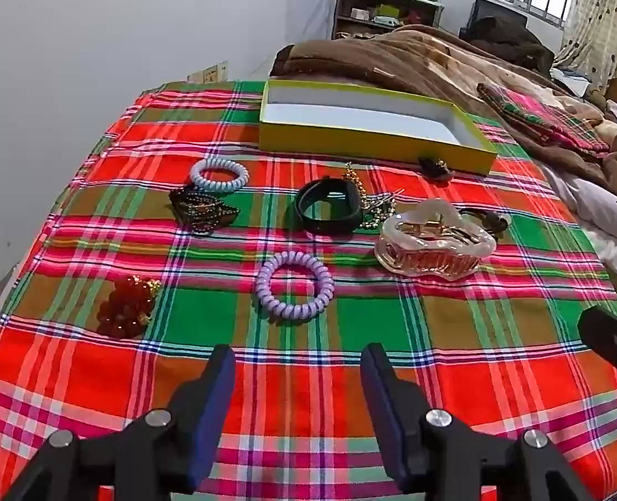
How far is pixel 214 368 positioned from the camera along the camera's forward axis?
97mm

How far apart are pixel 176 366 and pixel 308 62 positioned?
0.593 m

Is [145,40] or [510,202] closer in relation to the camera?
[510,202]

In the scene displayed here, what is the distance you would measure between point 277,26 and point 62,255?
1704mm

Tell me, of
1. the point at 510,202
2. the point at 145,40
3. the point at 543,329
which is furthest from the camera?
the point at 145,40

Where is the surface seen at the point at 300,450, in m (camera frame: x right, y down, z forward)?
(-0.003, 0.100, 0.149)

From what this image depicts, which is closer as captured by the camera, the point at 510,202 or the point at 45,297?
the point at 45,297

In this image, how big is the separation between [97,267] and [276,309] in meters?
0.137

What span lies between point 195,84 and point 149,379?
46.8 centimetres

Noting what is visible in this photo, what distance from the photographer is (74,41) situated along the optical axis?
0.600 meters

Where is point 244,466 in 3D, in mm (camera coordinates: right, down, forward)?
(-31, 106, 141)

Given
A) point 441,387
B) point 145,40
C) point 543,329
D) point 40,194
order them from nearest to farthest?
point 441,387
point 543,329
point 40,194
point 145,40

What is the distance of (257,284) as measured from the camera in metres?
0.215

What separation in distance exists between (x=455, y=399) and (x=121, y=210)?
28.7 centimetres

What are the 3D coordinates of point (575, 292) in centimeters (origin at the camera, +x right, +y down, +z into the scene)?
(25.3, 3.6, 24.7)

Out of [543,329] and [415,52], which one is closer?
[543,329]

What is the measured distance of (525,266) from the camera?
265 millimetres

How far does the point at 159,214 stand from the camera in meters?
0.260

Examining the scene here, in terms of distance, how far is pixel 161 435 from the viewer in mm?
66

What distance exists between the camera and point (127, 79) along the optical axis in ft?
2.755

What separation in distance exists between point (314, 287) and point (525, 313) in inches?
6.61

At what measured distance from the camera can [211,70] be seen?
119.8 cm

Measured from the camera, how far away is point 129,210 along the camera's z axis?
0.848ft
